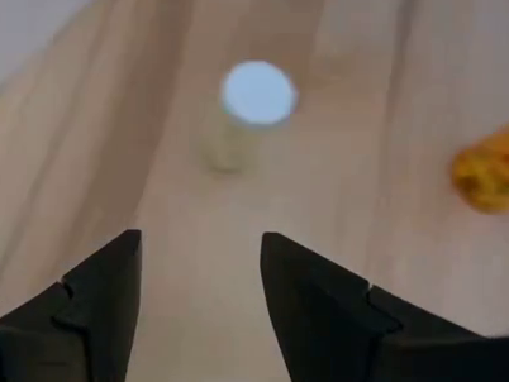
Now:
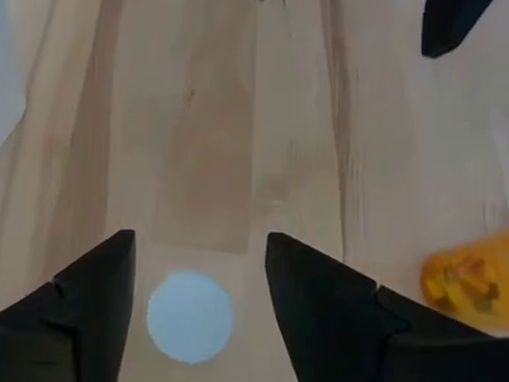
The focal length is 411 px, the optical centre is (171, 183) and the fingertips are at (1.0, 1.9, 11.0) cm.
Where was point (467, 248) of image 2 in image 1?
[496, 142]
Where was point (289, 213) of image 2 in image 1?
[341, 91]
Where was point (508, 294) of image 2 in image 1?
out of view
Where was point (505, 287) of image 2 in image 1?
out of view
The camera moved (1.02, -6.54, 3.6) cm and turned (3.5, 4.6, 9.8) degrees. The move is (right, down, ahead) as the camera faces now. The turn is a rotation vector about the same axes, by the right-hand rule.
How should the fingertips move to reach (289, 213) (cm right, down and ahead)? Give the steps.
In image 1: (341, 91)
Lens distortion: small
Without the rotation = (341, 91) rotated by (-3.5, -4.6, -9.8) degrees = (287, 95)
Disparity in y = 95 - 213 = -118 px
Pixels from centre = 95 - 183 = -88 px
Depth = (focal length * move down - pixels from centre * move ahead) / disparity = (411 * (-6.54) - (-88) * 3.6) / (-118) = (-2687.94 - (-316.8)) / (-118) = -2371.14 / (-118) = 20.1 cm
Right of the camera = (x - centre x) * depth / focal length = (289 - 171) * 20.1 / 411 = 5.8 cm
Down from the camera = (y - centre y) * depth / focal length = (213 - 183) * 20.1 / 411 = 1.5 cm
From the fingertips = (right, down, depth) - fingertips = (5.8, 1.5, 20.1) - (1.0, 1.9, 11.0) = (4.8, -0.4, 9.1) cm
Between the fingers? no
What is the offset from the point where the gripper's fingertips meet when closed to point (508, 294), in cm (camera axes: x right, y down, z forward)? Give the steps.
In image 1: out of view, so can't triangulate
Estimated depth ≈ 14.5 cm
Right of the camera = (x - centre x) * depth / focal length = (508 - 171) * 14.5 / 411 = 11.9 cm
Down from the camera = (y - centre y) * depth / focal length = (294 - 183) * 14.5 / 411 = 3.9 cm
From the fingertips = (right, down, depth) - fingertips = (11.9, 3.9, 14.5) - (1.0, 1.9, 11.0) = (10.9, 2.0, 3.5) cm
Between the fingers? no
